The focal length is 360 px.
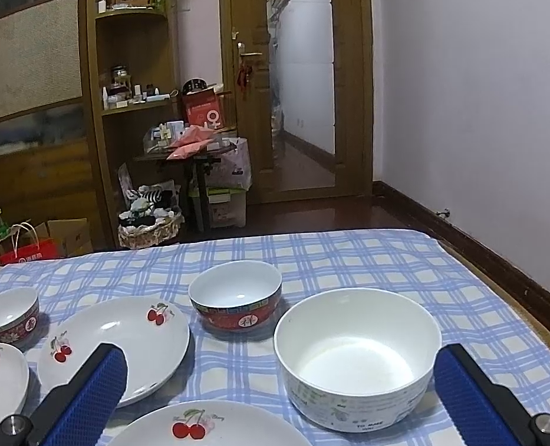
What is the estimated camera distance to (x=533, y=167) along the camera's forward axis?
1041 mm

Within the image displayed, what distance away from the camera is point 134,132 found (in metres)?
1.624

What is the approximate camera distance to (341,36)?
1.995m

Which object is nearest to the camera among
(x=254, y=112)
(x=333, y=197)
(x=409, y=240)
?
(x=409, y=240)

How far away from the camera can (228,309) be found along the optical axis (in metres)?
0.373

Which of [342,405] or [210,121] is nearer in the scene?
[342,405]

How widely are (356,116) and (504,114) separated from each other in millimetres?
1127

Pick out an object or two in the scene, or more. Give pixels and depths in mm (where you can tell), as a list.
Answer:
- red bowl (236, 293): 461 mm
- large white bowl (358, 358): 355 mm
- small bowl (7, 316)

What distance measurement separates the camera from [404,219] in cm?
201.4

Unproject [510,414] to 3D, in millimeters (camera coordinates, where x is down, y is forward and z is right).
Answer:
(42, 60, 53)

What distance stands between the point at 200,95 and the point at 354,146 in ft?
3.329

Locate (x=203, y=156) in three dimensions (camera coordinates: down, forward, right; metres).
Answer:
(-0.278, 1.486, -0.297)

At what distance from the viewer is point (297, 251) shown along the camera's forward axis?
0.599 meters

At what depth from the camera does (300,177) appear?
233.9cm

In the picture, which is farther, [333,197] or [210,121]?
[333,197]

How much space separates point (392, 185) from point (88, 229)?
5.732 feet

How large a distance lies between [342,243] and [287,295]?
18.3 cm

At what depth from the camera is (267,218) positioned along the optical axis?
207.1 centimetres
